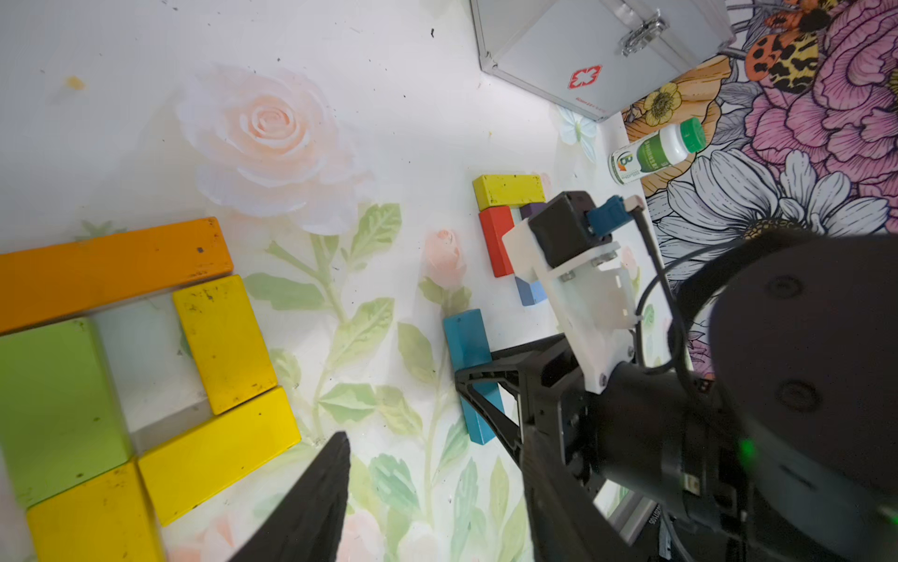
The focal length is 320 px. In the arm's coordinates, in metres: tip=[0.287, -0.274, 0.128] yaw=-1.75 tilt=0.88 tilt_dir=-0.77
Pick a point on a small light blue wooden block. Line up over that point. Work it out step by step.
Small light blue wooden block: pixel (466, 332)
Going straight down, the gripper lands at: (328, 401)
Offset right in the image ~ 0.096 m
Offset up in the image ~ 0.041 m
Image right, in the arm's axes = (cos(yaw), sin(yaw)) = (cos(-1.75), sin(-1.75)) = (-0.178, -0.984)
Image up, in the arm's axes = (-sin(yaw), cos(yaw)) = (0.984, -0.178)
Move = offset right * image right + offset up * image up = 0.096 * (-0.178, -0.984) + 0.041 * (0.984, -0.178) = (0.023, -0.102) m
Goal = tip + move = (0.287, -0.274) + (0.023, -0.102) = (0.310, -0.376) m
Length of the move = sqrt(0.023**2 + (-0.102)**2) = 0.105 m
Lined up already (within 0.02 m)? 0.105 >= 0.02, so no
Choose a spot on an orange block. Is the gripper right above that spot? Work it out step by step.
Orange block: pixel (73, 272)
Going straight down, the gripper lands at: (328, 401)
Offset right in the image ~ -0.115 m
Offset up in the image ~ 0.059 m
Image right, in the arm's axes = (cos(yaw), sin(yaw)) = (cos(-1.75), sin(-1.75)) = (-0.178, -0.984)
Image up, in the arm's axes = (-sin(yaw), cos(yaw)) = (0.984, -0.178)
Move = offset right * image right + offset up * image up = -0.115 * (-0.178, -0.984) + 0.059 * (0.984, -0.178) = (0.079, 0.103) m
Goal = tip + move = (0.287, -0.274) + (0.079, 0.103) = (0.366, -0.171) m
Length of the move = sqrt(0.079**2 + 0.103**2) = 0.130 m
Lined up (within 0.02 m)? 0.130 >= 0.02, so no
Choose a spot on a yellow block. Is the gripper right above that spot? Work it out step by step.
Yellow block: pixel (194, 465)
Going straight down, the gripper lands at: (328, 401)
Offset right in the image ~ -0.063 m
Offset up in the image ~ -0.019 m
Image right, in the arm's axes = (cos(yaw), sin(yaw)) = (cos(-1.75), sin(-1.75)) = (-0.178, -0.984)
Image up, in the arm's axes = (-sin(yaw), cos(yaw)) = (0.984, -0.178)
Move = offset right * image right + offset up * image up = -0.063 * (-0.178, -0.984) + (-0.019) * (0.984, -0.178) = (-0.007, 0.065) m
Goal = tip + move = (0.287, -0.274) + (-0.007, 0.065) = (0.280, -0.209) m
Length of the move = sqrt((-0.007)**2 + 0.065**2) = 0.065 m
Lined up (within 0.02 m)? 0.065 >= 0.02, so no
